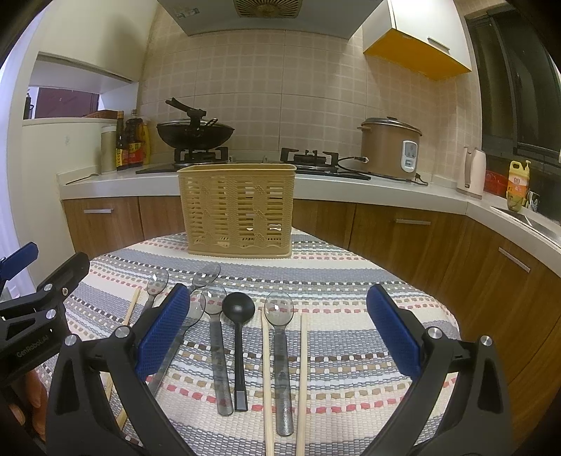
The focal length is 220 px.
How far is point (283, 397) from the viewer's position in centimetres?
14.2

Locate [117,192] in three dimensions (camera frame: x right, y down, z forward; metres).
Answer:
(-0.469, -0.105, 0.489)

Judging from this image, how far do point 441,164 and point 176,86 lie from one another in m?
1.597

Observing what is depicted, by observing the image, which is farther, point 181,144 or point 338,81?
point 338,81

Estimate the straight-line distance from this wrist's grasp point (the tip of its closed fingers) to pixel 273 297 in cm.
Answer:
14.9

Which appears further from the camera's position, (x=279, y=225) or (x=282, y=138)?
(x=282, y=138)

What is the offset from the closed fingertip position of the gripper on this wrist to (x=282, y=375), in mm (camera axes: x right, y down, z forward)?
(2, 97, 35)

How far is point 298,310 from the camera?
0.247 metres

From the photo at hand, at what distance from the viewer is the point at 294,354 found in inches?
7.35

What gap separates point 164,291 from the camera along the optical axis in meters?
0.264

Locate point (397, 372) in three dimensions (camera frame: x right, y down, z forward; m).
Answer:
(0.116, 0.142, 0.154)

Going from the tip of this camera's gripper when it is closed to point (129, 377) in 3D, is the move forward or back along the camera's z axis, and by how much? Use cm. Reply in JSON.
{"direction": "back", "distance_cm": 8.8}

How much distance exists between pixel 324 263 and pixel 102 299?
35.5 centimetres

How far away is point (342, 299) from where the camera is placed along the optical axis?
263mm

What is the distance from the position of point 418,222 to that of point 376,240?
0.517 ft

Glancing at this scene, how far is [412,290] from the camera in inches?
10.61

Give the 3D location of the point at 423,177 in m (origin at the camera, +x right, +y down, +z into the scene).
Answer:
(0.894, -0.317, 1.102)

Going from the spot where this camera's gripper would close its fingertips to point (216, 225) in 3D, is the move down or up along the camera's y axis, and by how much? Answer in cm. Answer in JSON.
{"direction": "up", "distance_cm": 4.2}

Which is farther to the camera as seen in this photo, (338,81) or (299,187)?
(338,81)

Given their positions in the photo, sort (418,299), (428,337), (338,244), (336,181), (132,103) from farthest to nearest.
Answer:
(132,103) > (338,244) > (336,181) > (418,299) > (428,337)

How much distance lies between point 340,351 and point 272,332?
7.5 cm

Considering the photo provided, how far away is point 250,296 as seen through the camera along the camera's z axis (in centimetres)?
26.9

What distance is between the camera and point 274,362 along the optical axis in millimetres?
178

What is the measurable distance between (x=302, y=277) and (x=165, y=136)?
2.283 feet

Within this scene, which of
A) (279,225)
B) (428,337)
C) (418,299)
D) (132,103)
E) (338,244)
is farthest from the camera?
(132,103)

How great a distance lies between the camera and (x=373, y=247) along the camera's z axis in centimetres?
60.2

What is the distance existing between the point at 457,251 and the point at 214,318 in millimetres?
842
